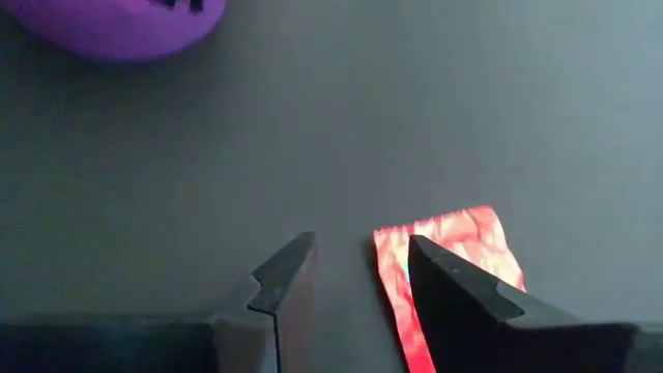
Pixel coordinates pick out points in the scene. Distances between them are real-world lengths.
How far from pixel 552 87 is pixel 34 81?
11.71 inches

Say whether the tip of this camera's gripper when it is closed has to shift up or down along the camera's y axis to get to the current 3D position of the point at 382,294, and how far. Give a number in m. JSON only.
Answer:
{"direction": "down", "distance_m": 0.030}

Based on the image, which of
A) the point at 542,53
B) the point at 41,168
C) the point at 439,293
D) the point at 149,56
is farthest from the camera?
the point at 542,53

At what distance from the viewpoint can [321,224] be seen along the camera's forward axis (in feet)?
0.521

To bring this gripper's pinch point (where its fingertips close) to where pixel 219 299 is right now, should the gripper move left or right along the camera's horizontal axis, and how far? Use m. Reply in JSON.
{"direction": "left", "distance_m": 0.059}

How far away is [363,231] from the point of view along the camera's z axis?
0.530 ft

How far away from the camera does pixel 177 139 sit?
16.0cm

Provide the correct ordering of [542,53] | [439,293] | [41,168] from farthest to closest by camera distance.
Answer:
[542,53]
[41,168]
[439,293]

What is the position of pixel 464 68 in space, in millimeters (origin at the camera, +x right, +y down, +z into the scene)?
(83, -77, 215)

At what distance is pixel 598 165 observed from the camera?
20.8 cm

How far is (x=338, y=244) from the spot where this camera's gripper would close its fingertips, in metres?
0.049

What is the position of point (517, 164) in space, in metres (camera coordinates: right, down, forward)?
(0.107, -0.014, 0.195)

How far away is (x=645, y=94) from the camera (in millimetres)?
242

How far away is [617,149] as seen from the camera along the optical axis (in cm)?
21.6

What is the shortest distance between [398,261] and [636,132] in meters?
0.203

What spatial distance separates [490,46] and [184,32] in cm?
19.3

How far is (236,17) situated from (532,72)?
196 millimetres

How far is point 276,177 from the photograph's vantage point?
16.3 centimetres

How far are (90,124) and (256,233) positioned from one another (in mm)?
93

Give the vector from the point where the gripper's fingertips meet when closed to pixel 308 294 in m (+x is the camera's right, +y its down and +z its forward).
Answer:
(-0.018, 0.009, -0.021)

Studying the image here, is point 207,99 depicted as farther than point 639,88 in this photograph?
No

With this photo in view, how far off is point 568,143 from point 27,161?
288 mm

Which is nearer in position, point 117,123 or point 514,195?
point 117,123

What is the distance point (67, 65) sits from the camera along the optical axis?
0.533 ft

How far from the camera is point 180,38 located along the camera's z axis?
176 millimetres

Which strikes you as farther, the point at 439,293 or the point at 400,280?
the point at 400,280

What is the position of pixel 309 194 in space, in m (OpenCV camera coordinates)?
(-0.012, 0.003, 0.163)
